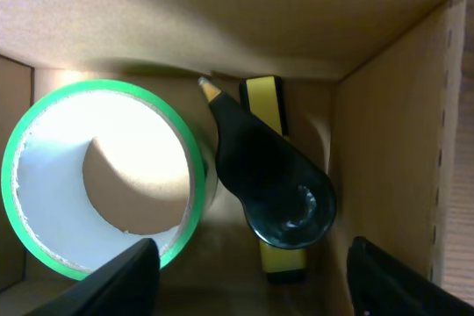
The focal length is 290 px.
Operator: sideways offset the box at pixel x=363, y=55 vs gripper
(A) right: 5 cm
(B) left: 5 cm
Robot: (A) right: 5 cm
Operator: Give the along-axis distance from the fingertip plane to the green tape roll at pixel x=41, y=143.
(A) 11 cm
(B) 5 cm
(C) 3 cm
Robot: (B) 5 cm
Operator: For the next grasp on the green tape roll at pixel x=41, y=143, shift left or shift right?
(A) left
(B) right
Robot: (A) left
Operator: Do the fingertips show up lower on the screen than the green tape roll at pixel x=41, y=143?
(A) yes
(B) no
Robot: (A) yes
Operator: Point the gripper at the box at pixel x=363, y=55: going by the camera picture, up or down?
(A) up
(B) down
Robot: (A) up
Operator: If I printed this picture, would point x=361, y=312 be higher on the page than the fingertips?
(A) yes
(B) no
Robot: (B) no
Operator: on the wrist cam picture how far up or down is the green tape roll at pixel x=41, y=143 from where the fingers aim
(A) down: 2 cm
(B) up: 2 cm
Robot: (B) up: 2 cm
